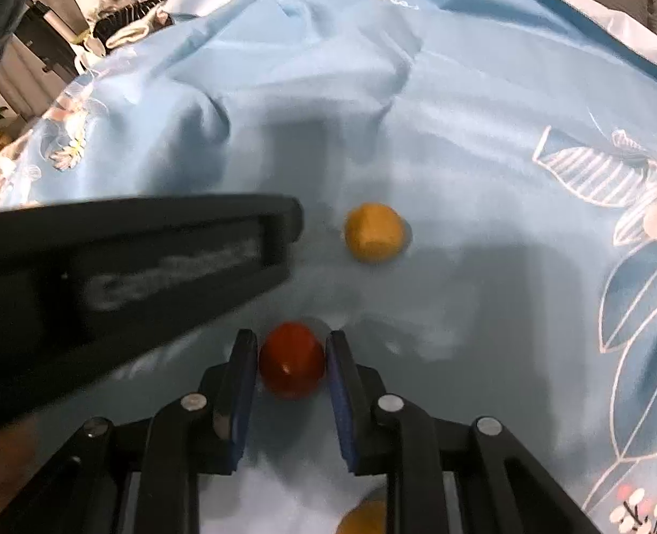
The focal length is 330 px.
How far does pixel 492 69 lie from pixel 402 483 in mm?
275

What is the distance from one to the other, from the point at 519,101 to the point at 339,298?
185 millimetres

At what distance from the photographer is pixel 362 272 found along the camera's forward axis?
14.7 centimetres

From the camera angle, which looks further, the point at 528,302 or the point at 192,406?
the point at 528,302

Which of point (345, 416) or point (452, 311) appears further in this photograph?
point (452, 311)

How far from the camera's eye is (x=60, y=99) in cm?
27.3

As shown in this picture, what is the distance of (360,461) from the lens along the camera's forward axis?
6.6 centimetres

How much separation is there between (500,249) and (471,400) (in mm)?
70

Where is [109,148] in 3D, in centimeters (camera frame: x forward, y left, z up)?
(18.3, 15.2, 8.4)

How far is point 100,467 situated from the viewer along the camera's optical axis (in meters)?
0.047

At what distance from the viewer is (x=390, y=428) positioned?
0.073m

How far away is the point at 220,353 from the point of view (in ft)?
0.448

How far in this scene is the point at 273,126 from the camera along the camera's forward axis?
0.175 meters

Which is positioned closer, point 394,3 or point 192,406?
point 192,406

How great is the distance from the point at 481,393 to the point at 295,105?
0.169m

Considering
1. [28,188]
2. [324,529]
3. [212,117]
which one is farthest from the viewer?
[28,188]

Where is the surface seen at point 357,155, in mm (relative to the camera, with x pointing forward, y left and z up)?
(169, -17, 59)

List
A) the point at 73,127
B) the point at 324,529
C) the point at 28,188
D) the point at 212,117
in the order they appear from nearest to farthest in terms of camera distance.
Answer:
1. the point at 324,529
2. the point at 212,117
3. the point at 28,188
4. the point at 73,127

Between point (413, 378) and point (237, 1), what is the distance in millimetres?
437

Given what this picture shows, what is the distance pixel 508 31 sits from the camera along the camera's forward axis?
0.250m

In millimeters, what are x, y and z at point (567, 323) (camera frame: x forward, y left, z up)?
(119, -109, -26)

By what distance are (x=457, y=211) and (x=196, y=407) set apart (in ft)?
0.456

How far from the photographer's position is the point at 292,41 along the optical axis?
25.0cm
